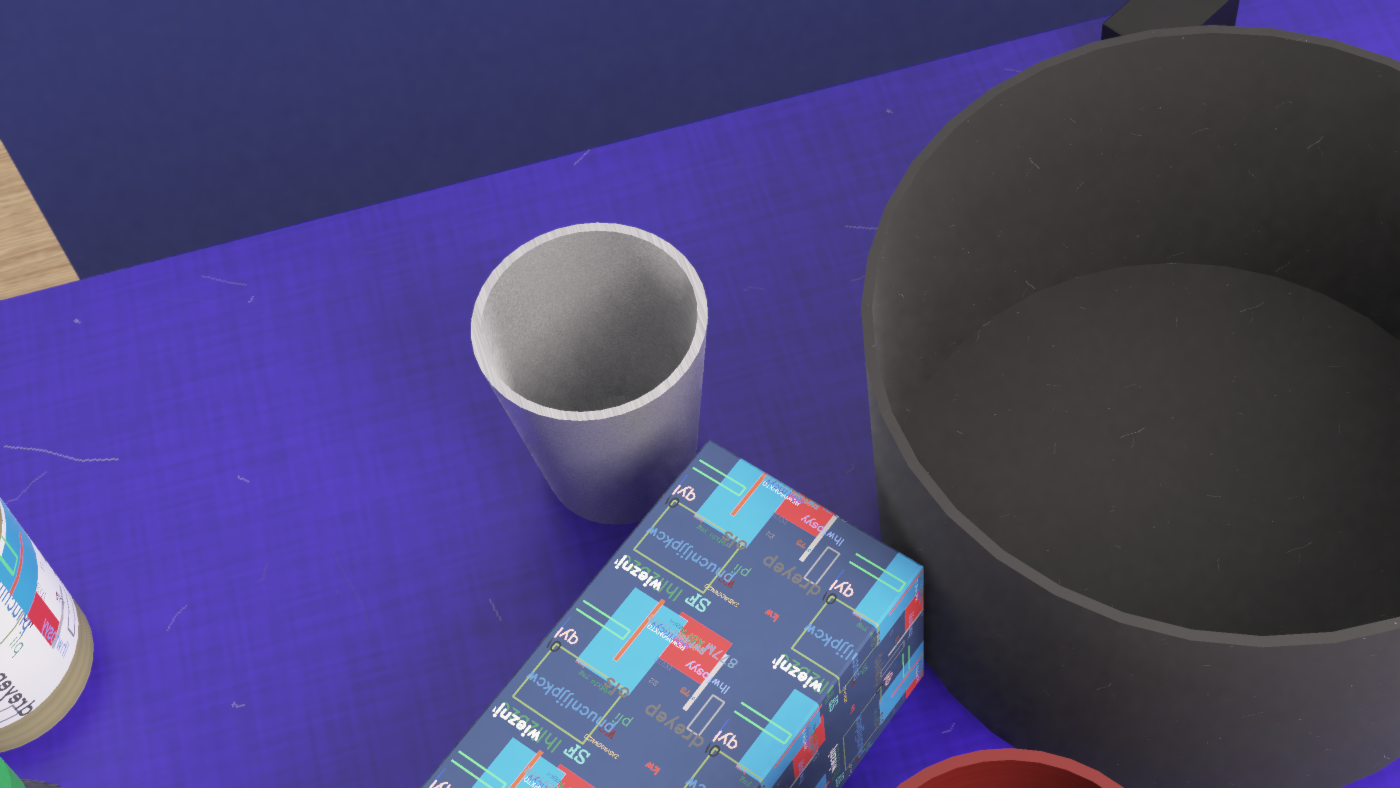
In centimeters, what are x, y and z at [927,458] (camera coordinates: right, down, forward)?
(7.3, 2.1, 69.6)

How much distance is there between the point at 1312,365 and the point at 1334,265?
3.3cm

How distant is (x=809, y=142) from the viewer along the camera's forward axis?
30.43 inches

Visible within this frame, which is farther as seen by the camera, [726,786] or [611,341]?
[611,341]

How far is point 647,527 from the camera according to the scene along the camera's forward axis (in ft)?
2.009

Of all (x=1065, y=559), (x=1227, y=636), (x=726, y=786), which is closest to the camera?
(x=1227, y=636)

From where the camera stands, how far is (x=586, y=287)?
26.67 inches

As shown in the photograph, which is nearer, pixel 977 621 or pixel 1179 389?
pixel 977 621

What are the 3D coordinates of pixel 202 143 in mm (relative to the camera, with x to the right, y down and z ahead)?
(-267, -135, 1172)

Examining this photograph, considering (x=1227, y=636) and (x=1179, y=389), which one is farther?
(x=1179, y=389)

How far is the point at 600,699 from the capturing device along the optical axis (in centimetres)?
58.6

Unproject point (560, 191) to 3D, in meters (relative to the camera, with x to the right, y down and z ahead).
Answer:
(-0.049, -0.072, 0.771)

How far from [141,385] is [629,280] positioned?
0.184 m

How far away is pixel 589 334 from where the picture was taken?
0.694 m

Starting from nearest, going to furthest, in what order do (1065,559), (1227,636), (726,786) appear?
(1227,636) < (726,786) < (1065,559)

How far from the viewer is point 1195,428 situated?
69.3 centimetres

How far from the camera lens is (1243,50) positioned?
0.640 metres

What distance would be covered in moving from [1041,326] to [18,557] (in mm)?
329

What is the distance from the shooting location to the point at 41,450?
2.399 feet

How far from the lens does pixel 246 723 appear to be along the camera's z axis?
67.1 cm

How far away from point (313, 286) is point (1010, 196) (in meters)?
0.246

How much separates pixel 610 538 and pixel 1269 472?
0.208 m

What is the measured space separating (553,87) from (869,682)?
2.160 ft
